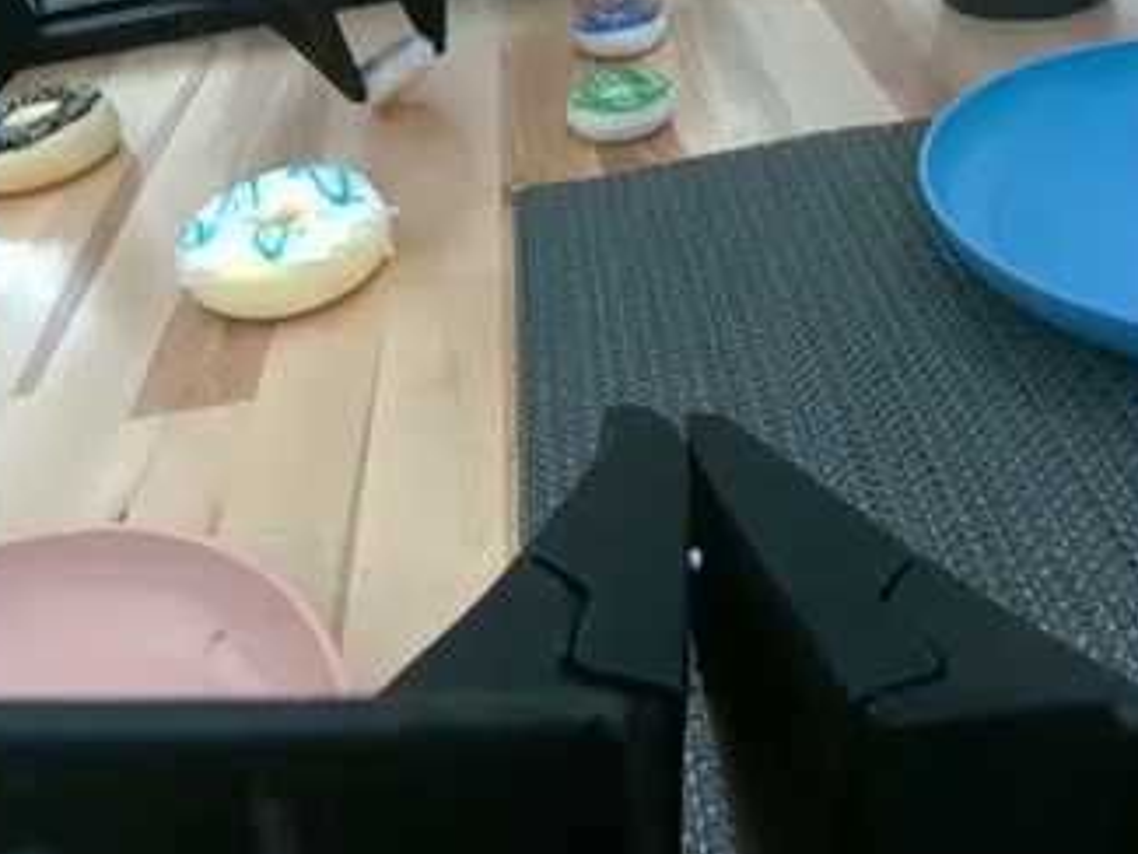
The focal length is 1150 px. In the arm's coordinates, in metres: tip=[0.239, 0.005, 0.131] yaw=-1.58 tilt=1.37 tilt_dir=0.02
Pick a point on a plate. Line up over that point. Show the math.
Plate: at (89, 614)
Where the gripper would land: below the picture
Gap right in the picture ≈ -0.157 m
Gap up in the picture ≈ 0.125 m
Picture right, in the arm's axes = (cos(yaw), sin(yaw)) = (cos(-1.58), sin(-1.58)) = (-0.009, -1.000)
Picture up, in the arm's axes = (-sin(yaw), cos(yaw)) = (1.000, -0.009)
Move = gap right * picture right + gap up * picture up = -0.157 * (-0.009, -1.000) + 0.125 * (1.000, -0.009) = (0.126, 0.156) m
New position = tip + move = (0.239, 0.005) + (0.126, 0.156) = (0.365, 0.161) m
Distance to move = sqrt(0.126^2 + 0.156^2) = 0.201 m
Already lined up (within 0.02 m)? 0.201 >= 0.02, so no
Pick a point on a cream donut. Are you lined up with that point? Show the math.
Cream donut: at (281, 239)
Where the gripper would land: below the picture
Gap right in the picture ≈ -0.135 m
Gap up in the picture ≈ 0.285 m
Picture right, in the arm's axes = (cos(yaw), sin(yaw)) = (cos(-1.58), sin(-1.58)) = (-0.009, -1.000)
Picture up, in the arm's axes = (-sin(yaw), cos(yaw)) = (1.000, -0.009)
Move = gap right * picture right + gap up * picture up = -0.135 * (-0.009, -1.000) + 0.285 * (1.000, -0.009) = (0.286, 0.132) m
New position = tip + move = (0.239, 0.005) + (0.286, 0.132) = (0.525, 0.137) m
Distance to move = sqrt(0.286^2 + 0.132^2) = 0.315 m
Lined up (within 0.02 m)? 0.315 >= 0.02, so no
